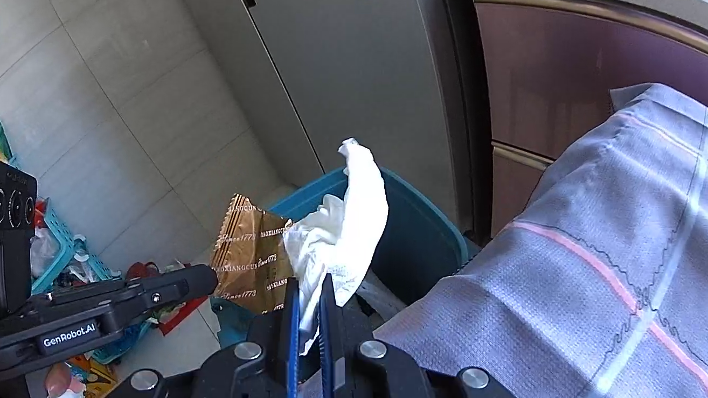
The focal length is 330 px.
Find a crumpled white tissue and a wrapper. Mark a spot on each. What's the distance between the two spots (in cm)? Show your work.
Crumpled white tissue: at (346, 232), depth ≈ 12.2 cm
Wrapper: at (249, 259), depth ≈ 20.4 cm
Gap across the image ≈ 5.6 cm
Depth gap = 20.4 - 12.2 = 8.2 cm
Distance = √(gap across the image² + depth gap²) = √(5.6² + 8.2²) = 9.9 cm
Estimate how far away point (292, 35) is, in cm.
72.2
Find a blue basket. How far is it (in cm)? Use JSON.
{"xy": [68, 252], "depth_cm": 85.6}
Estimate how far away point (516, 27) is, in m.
0.398
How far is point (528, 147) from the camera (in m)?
0.538
